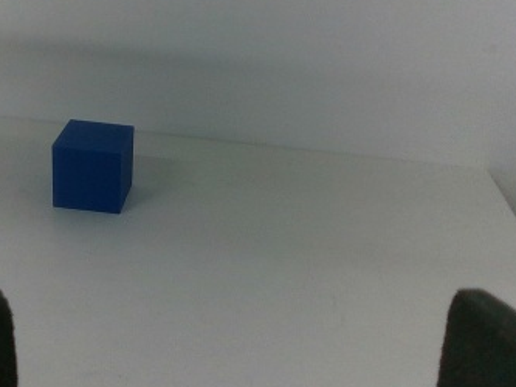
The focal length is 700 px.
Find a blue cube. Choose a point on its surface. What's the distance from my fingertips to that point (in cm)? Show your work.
Where the fingertips would meet: at (225, 348), depth ≈ 11.9 cm
Blue cube: at (90, 167), depth ≈ 49.9 cm
Ahead = object depth - fingertip depth = 49.9 - 11.9 = 38.0 cm
Right of the fingertips ≈ -7.3 cm
Down from the fingertips ≈ -2.6 cm
Straight-line distance = sqrt(ahead^2 + right^2 + down^2) = sqrt(38.0^2 + (-7.3)^2 + (-2.6)^2) = 38.8 cm
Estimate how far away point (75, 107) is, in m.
0.666
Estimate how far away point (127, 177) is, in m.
0.532
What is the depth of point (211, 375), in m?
0.369
